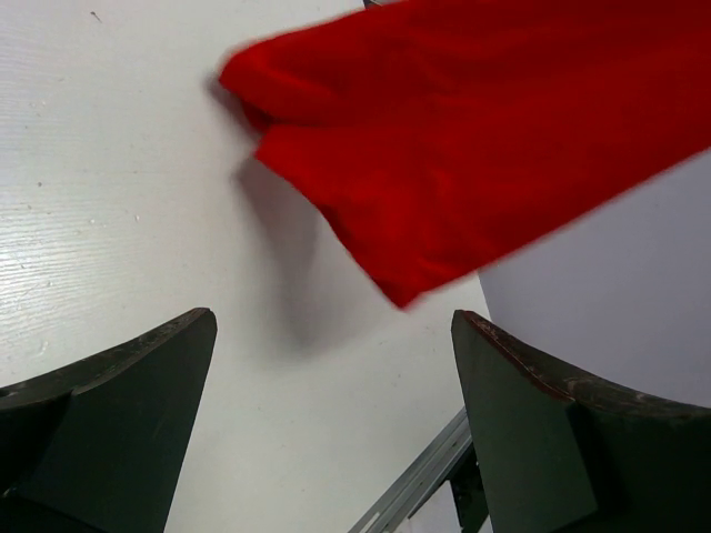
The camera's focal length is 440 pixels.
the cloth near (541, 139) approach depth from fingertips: 18.9 cm
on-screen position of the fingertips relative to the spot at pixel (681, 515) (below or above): above
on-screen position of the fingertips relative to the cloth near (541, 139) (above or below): below
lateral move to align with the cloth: right: 14.3 cm
